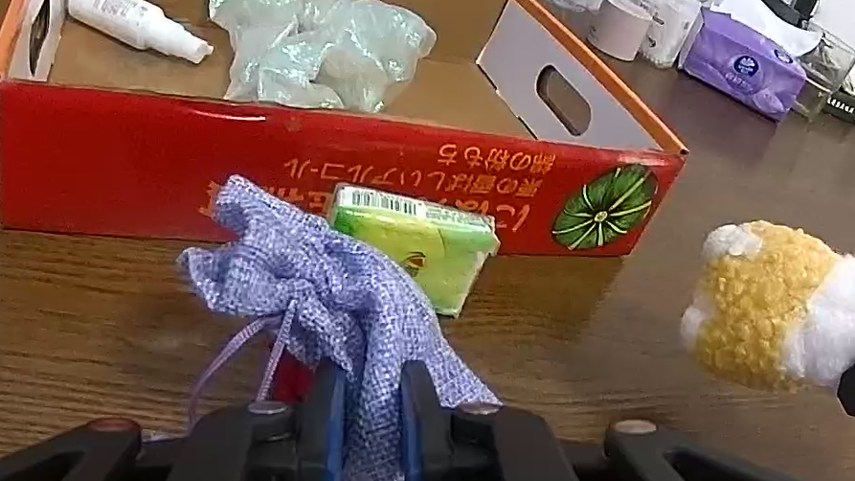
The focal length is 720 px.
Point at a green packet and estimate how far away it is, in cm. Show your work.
Pixel: (440, 245)
Endpoints: (337, 187), (477, 273)
Size in the image = sqrt((477 - 337)^2 + (273 - 187)^2) = 164 px
Actual size: about 6.7 cm
Distance from the camera = focal length * actual size / size in the image = 720 * 6.7 / 164 = 29.4 cm
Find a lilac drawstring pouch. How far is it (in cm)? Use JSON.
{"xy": [334, 298], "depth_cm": 15.1}
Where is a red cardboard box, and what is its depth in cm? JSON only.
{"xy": [105, 112], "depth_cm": 24.9}
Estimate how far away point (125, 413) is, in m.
0.23
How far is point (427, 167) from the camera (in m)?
0.30
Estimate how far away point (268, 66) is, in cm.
36.1
